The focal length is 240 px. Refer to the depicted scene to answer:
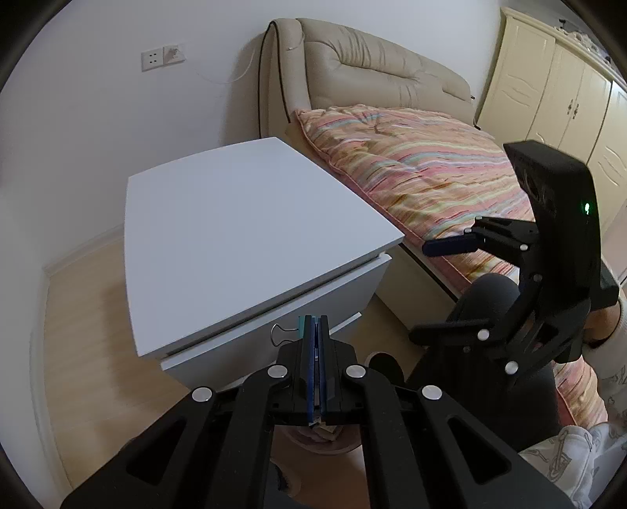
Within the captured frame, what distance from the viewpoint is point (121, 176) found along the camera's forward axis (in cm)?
70.9

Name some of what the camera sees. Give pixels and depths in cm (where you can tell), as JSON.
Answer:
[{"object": "striped bed", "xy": [423, 172], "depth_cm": 58.6}, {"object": "teal binder clip", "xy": [300, 323]}, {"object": "pink waste bin", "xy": [333, 446]}, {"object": "white bench", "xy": [243, 219], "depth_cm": 29.8}]

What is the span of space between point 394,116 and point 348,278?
756mm

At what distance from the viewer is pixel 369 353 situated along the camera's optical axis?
2.235ft

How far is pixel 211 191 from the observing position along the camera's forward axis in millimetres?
335

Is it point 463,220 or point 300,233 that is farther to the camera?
point 463,220

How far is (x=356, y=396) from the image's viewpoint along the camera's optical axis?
7.1 centimetres

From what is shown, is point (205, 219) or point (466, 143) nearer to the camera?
point (205, 219)

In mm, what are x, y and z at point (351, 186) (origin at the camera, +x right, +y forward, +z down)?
(98, 630, -214)

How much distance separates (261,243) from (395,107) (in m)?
0.98

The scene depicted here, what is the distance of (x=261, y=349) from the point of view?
30.8 cm

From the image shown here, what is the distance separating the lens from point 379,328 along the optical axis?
0.74 meters

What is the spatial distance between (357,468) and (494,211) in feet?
2.76

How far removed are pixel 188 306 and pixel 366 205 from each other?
28.0 cm

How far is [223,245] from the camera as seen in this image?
265mm

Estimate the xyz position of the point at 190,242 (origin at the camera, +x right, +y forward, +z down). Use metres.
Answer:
(-0.151, 0.261, -0.028)

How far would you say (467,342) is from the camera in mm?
114

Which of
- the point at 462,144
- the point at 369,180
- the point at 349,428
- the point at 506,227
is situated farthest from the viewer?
the point at 462,144
